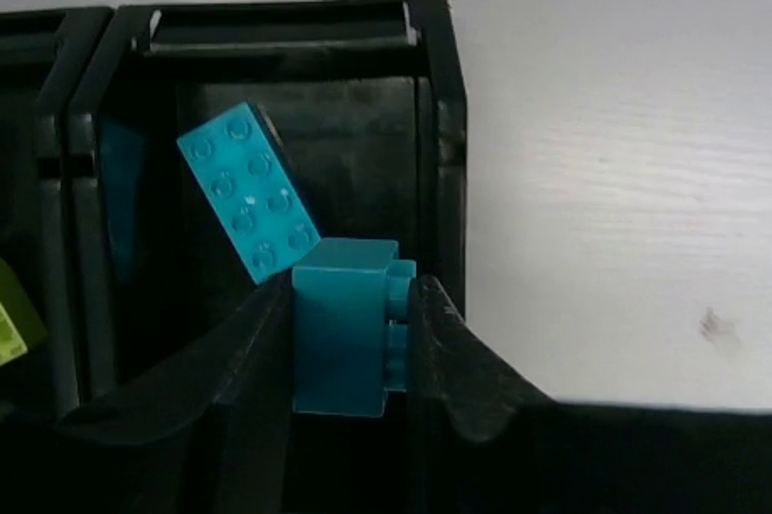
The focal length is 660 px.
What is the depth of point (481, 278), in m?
0.279
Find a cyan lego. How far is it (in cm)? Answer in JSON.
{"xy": [231, 154], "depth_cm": 25.0}
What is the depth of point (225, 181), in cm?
25.0
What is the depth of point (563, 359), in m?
0.283
